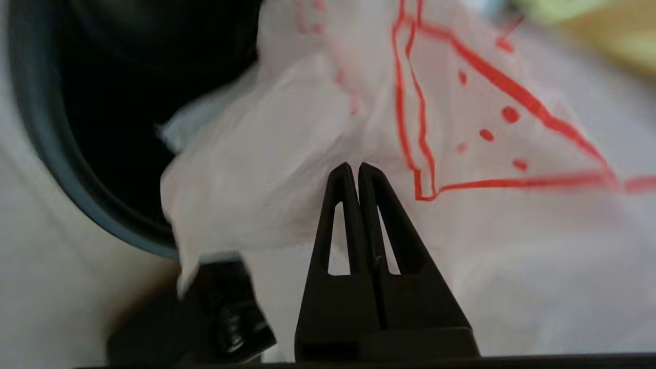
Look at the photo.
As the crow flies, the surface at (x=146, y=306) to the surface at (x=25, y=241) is 8.5 inches.
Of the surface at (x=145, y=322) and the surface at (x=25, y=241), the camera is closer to the surface at (x=25, y=241).
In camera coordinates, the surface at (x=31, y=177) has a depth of 15.7 inches.
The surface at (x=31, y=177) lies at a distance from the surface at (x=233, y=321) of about 11.9 inches.
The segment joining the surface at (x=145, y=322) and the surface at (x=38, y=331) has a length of 6.4 inches.
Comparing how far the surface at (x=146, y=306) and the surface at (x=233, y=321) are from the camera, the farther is the surface at (x=146, y=306).
